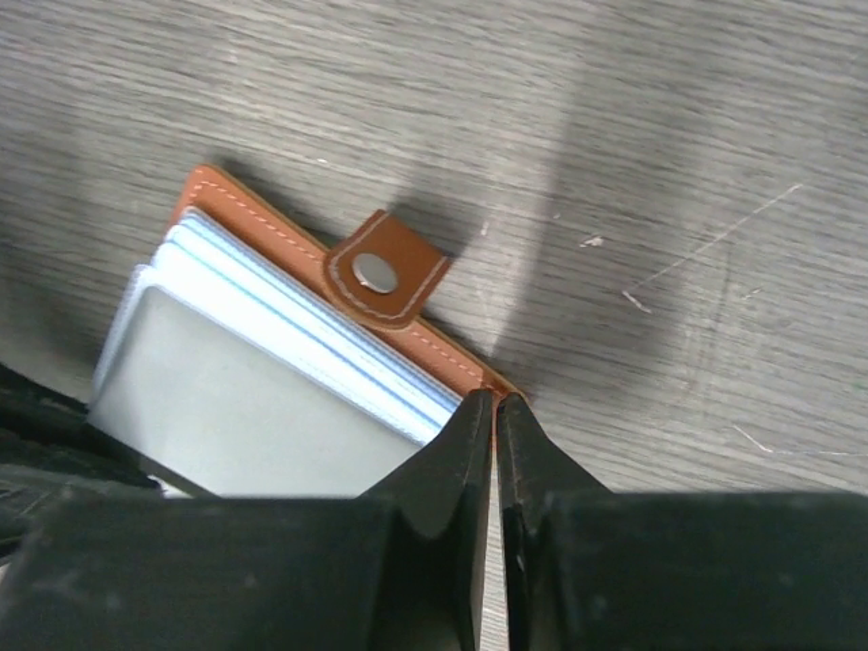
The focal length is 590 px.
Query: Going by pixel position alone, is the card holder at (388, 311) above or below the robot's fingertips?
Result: above
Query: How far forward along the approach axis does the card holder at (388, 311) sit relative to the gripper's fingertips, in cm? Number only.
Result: 0.5
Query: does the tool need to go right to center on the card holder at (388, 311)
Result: no
